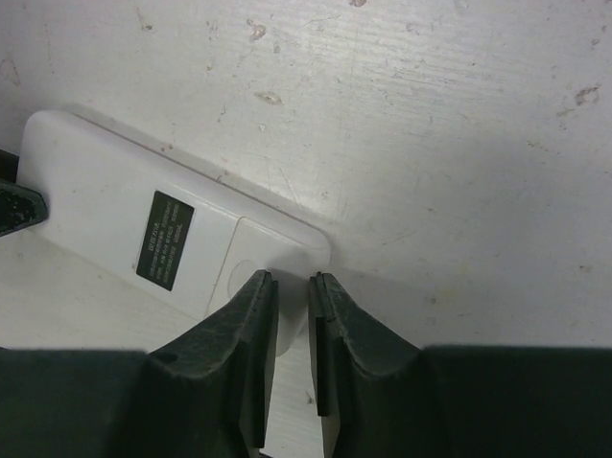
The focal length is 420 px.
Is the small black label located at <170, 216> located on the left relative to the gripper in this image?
Yep
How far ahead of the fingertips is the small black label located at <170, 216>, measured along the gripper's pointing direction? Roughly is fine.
0.02 m
